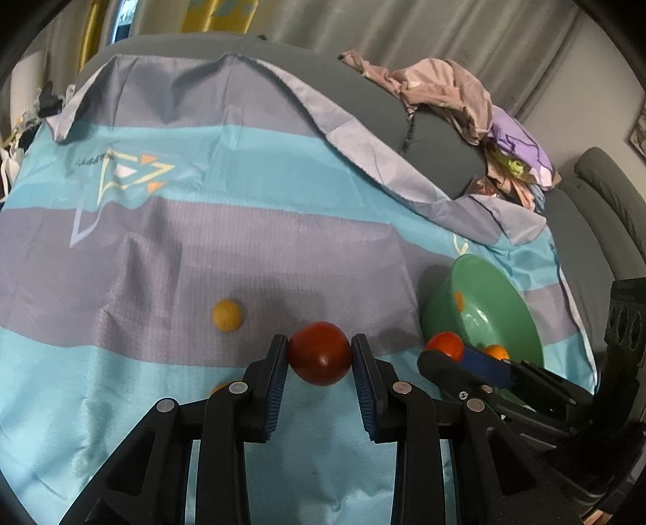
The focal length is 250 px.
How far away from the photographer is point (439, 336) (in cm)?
14.3

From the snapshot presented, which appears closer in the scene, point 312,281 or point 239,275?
point 239,275

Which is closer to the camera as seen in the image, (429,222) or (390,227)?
(390,227)

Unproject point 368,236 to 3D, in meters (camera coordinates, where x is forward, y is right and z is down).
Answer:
(0.298, 0.057, -0.050)

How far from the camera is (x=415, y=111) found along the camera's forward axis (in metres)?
0.45

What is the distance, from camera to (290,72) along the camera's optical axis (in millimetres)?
330

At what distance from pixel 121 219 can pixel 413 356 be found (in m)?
0.32

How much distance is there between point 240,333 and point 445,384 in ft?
0.53

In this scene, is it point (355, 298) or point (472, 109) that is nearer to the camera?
point (355, 298)

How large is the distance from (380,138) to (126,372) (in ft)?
1.84

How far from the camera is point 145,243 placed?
0.598 feet

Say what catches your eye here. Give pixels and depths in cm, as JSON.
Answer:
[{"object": "bowl", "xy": [504, 294], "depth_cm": 29.8}, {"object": "red tomato", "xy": [319, 352], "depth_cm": 10.7}]

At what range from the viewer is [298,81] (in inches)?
13.01

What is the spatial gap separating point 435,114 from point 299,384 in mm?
624

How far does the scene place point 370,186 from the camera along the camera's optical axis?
1.420 feet

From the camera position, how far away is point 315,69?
0.35 metres

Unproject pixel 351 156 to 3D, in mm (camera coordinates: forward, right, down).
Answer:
(415, 54, -219)

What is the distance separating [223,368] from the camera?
180 millimetres
